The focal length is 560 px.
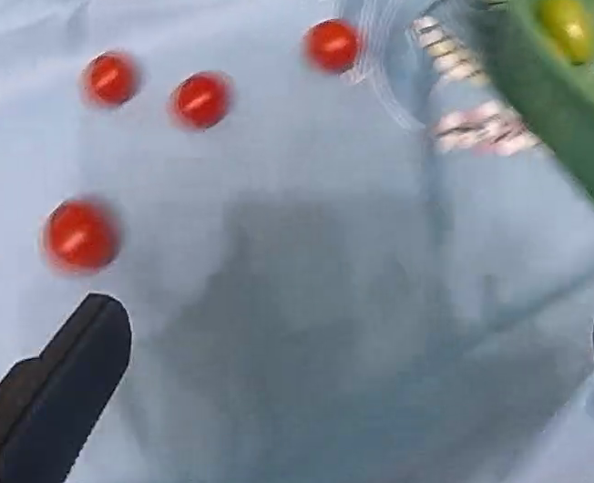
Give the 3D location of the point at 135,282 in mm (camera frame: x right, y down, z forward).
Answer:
(-68, 19, 231)

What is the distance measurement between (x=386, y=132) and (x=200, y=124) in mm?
91

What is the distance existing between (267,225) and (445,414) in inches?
4.38

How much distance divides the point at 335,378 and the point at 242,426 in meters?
0.040

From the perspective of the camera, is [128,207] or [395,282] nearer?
[395,282]

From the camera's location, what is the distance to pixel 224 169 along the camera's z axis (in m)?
0.259

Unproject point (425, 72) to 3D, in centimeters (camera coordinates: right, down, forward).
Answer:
(6.2, -8.1, 25.6)

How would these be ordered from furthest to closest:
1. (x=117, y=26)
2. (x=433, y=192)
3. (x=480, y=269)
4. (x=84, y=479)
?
1. (x=117, y=26)
2. (x=433, y=192)
3. (x=480, y=269)
4. (x=84, y=479)

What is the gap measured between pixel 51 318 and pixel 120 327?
0.133m

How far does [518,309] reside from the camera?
201mm

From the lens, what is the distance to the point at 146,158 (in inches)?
10.30

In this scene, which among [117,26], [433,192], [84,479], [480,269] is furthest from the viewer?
[117,26]

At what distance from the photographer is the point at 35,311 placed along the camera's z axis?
0.222 meters

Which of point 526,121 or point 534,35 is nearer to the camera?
point 534,35

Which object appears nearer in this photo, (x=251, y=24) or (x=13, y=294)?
(x=13, y=294)

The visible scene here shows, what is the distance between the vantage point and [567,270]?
0.199m

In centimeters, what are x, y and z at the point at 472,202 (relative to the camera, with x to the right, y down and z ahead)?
(7.4, -1.5, 22.8)

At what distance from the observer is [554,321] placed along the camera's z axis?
19.0 cm

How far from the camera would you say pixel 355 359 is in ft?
0.697

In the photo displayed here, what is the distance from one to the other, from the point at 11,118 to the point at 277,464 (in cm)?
21.9

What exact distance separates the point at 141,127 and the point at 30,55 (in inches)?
3.31

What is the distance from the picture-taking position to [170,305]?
8.89 inches

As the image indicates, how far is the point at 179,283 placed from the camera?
0.231 m
